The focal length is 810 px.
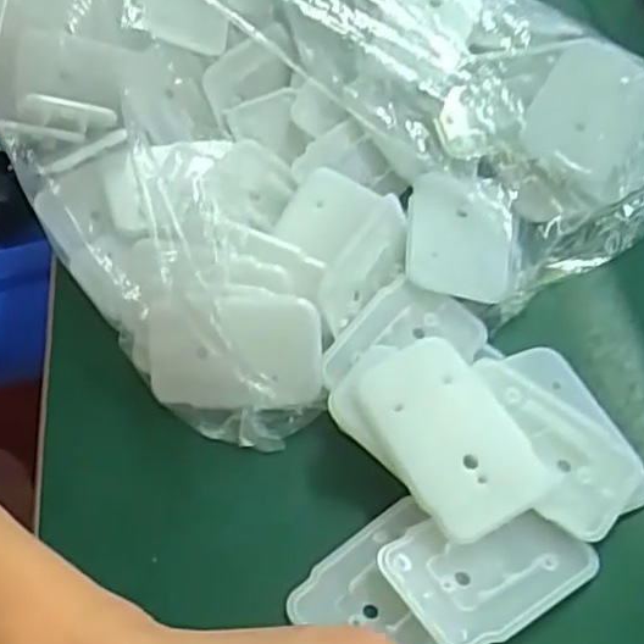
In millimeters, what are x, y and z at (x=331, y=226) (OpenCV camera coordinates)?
(3, -39, 340)

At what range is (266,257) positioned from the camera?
0.321 metres

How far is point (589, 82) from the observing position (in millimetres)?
377

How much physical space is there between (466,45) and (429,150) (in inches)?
2.04

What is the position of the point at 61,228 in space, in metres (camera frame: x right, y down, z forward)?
(-0.113, -0.041, 0.341)

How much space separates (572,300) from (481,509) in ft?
0.368

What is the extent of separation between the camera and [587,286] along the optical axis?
1.180 ft

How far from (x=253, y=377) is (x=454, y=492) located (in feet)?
0.271

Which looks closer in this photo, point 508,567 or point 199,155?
point 508,567

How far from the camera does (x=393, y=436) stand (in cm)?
29.2

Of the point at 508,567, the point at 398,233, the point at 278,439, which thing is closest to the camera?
the point at 508,567

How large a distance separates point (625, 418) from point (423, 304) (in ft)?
0.282

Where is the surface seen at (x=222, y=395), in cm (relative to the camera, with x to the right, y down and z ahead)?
(-3.9, 2.9, 31.5)

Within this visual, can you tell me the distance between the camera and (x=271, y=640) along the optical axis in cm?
20.0

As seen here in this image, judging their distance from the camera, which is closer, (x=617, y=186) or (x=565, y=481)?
(x=565, y=481)

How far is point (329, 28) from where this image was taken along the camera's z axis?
0.375 m

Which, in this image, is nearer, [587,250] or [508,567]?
[508,567]

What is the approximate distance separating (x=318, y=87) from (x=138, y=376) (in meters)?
0.156

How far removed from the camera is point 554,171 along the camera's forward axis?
14.29 inches

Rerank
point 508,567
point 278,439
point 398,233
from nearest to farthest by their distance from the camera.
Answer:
point 508,567 < point 278,439 < point 398,233

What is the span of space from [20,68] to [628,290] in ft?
0.966

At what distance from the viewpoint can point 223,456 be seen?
312 millimetres

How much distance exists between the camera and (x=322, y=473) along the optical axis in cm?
31.2
